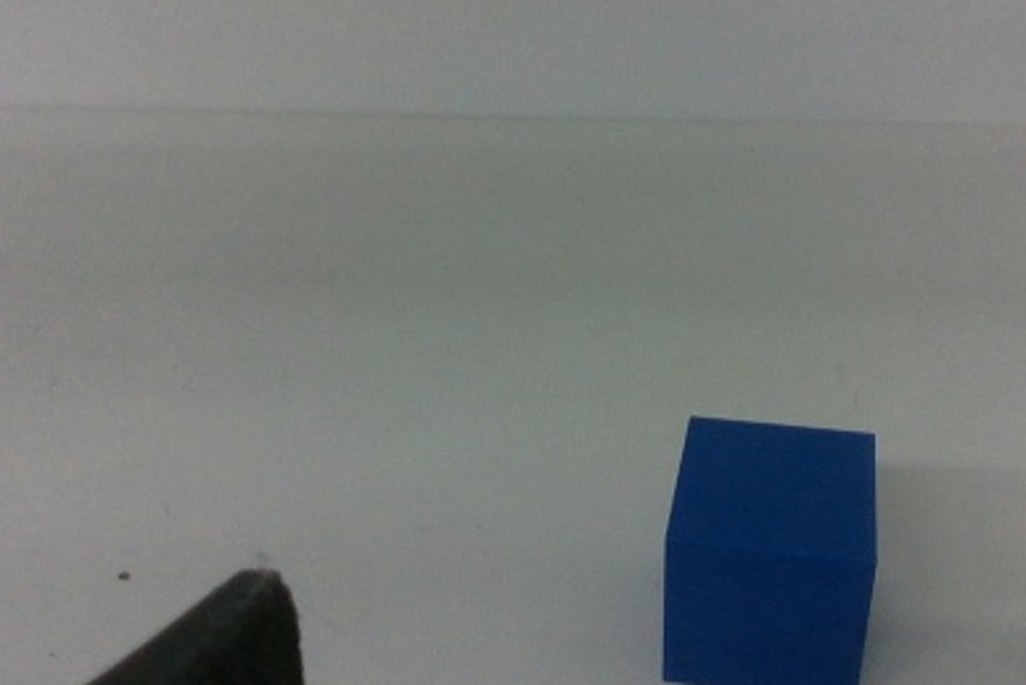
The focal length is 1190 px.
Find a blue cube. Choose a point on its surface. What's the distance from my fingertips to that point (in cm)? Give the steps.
Where the fingertips would meet: at (670, 660), depth ≈ 11.9 cm
Blue cube: at (768, 559), depth ≈ 27.7 cm
Forward = object depth − fingertip depth = 27.7 − 11.9 = 15.8 cm
Right of the fingertips ≈ 3.1 cm
Down from the fingertips ≈ 1.9 cm
Distance = √(forward² + right² + down²) = √(15.8² + 3.1² + 1.9²) = 16.2 cm
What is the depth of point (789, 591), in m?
0.282
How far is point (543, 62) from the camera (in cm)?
62.3
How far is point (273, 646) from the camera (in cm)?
10.6
